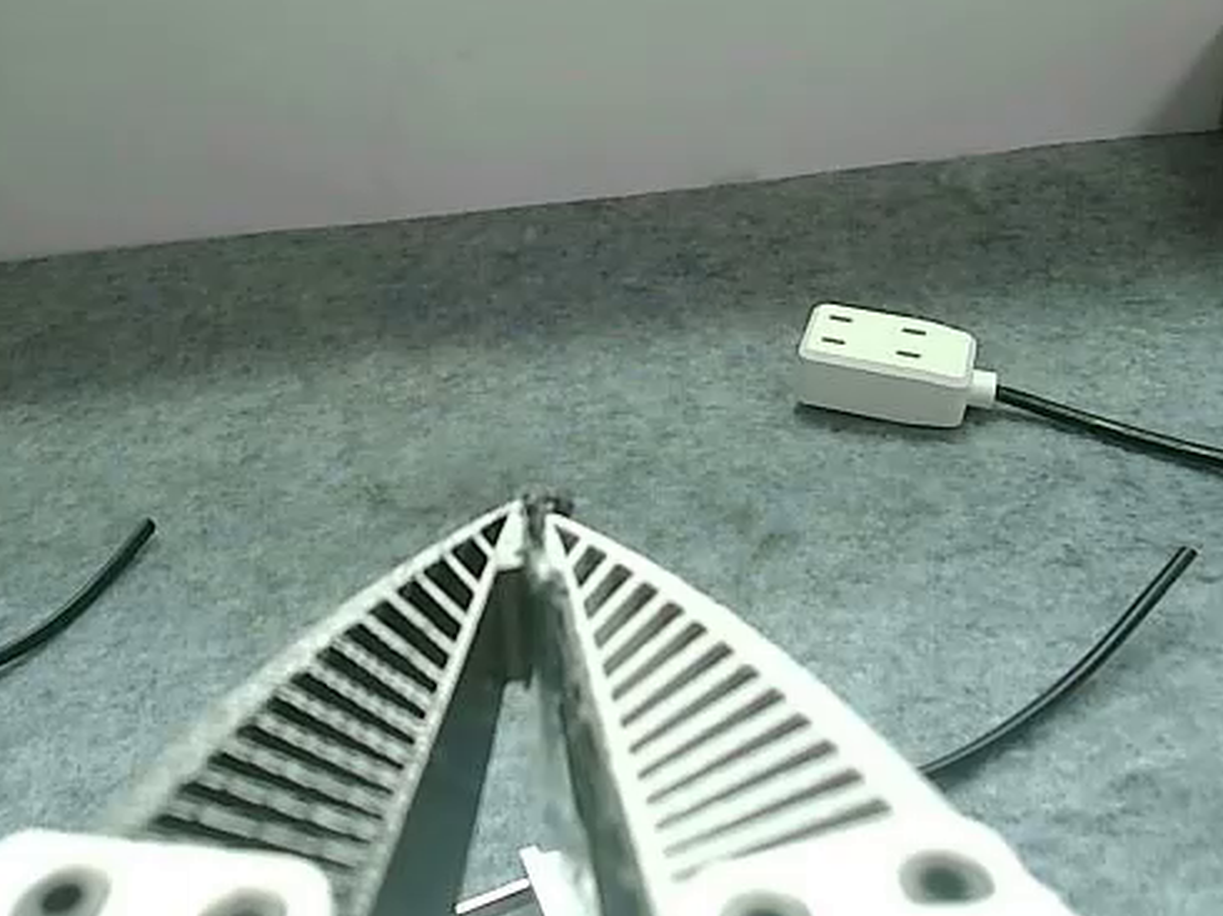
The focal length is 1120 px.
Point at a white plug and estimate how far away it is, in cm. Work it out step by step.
Position in the image: (869, 363)
Edges: (799, 349), (995, 388)
Size in the image = √((995 - 799)² + (388 - 349)²) = 200 px
Real size ≈ 5.6 cm
Depth = focal length · real size / size in the image = 1120 · 5.6 / 200 = 31.4 cm
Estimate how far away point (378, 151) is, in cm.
46.3
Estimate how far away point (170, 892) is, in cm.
7.3
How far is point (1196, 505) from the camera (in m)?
0.29
